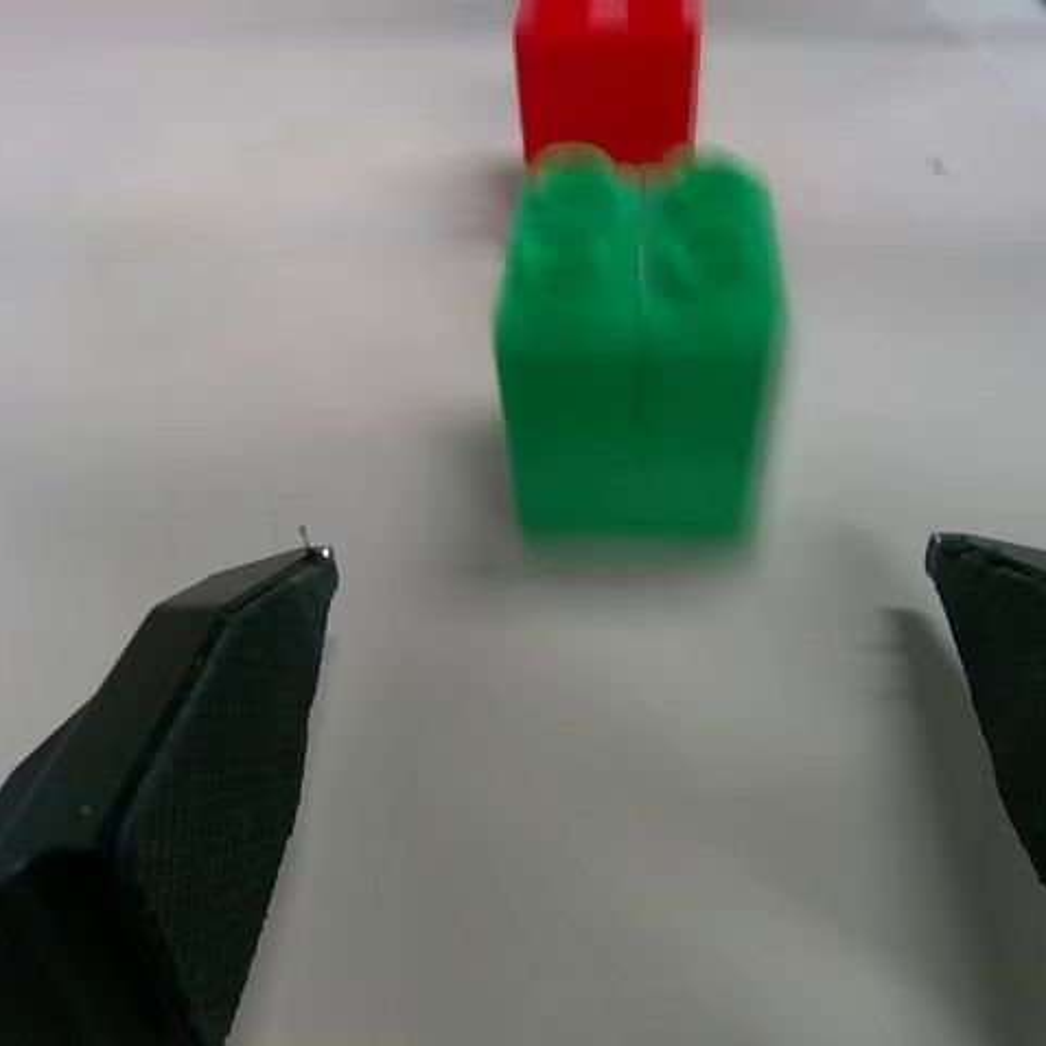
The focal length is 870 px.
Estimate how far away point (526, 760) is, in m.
0.091
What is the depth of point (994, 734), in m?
0.087
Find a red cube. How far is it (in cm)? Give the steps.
Pixel: (609, 77)
Endpoints: (517, 84), (696, 84)
Size in the image = 696 - 517 = 179 px
True size ≈ 3.0 cm
Depth = focal length · true size / size in the image = 870 · 3.0 / 179 = 14.6 cm
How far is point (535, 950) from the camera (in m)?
0.079
